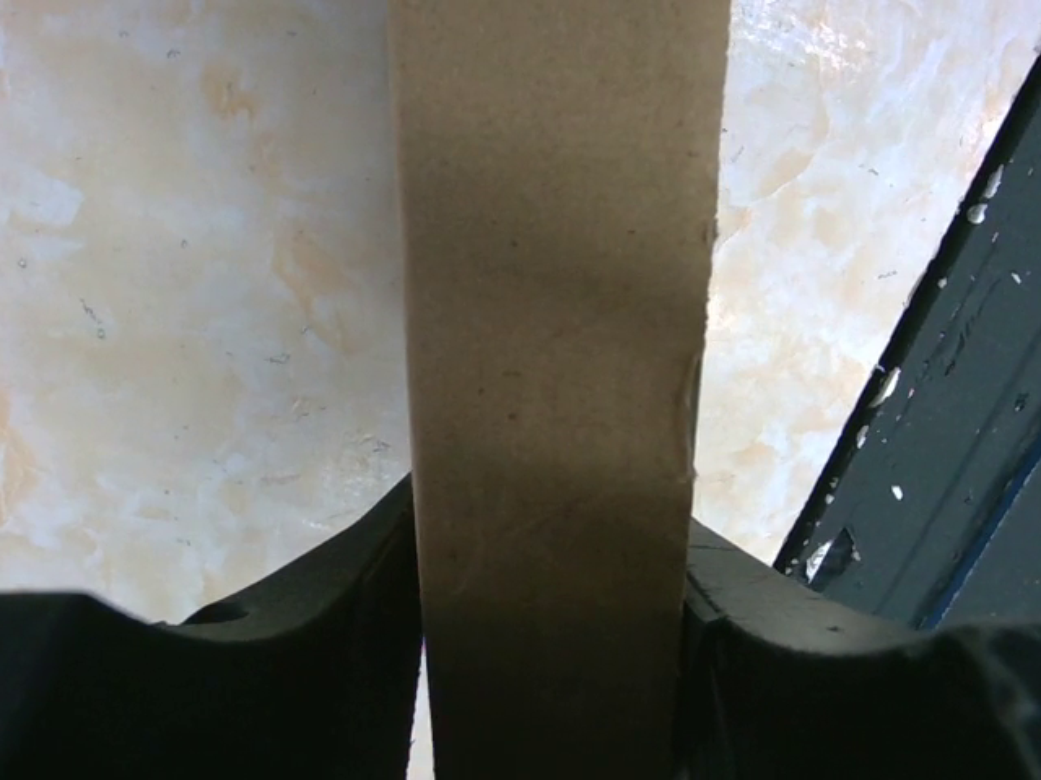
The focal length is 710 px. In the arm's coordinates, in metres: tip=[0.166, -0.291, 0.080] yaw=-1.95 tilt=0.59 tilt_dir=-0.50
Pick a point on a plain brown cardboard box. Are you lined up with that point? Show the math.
Plain brown cardboard box: pixel (558, 93)
Going straight down, the gripper lands at: (528, 481)
Error right in the image ≈ -0.002 m
Error up in the image ≈ 0.069 m
Image right, in the arm's axes = (cos(yaw), sin(yaw)) = (cos(-1.95), sin(-1.95)) = (-0.370, -0.929)
Image up, in the arm's axes = (-sin(yaw), cos(yaw)) = (0.929, -0.370)
Move = error right × image right + error up × image up = -0.002 × (-0.370, -0.929) + 0.069 × (0.929, -0.370) = (0.065, -0.024) m
New position = tip + move = (0.166, -0.291) + (0.065, -0.024) = (0.231, -0.315) m
Distance to move = √(0.065² + (-0.024)²) = 0.069 m
Lined up (within 0.02 m)? 0.069 ≥ 0.02, so no
